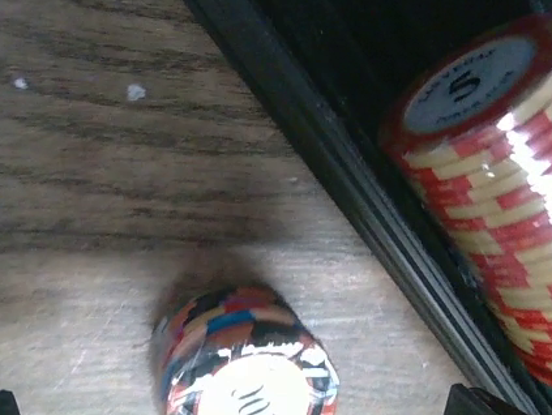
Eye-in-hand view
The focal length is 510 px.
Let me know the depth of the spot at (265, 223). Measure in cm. 12.8
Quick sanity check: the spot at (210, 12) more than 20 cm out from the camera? No
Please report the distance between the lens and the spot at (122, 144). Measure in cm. 11.4
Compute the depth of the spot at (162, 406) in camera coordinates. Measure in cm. 10.9
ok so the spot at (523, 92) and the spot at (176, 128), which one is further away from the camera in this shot spot at (176, 128)
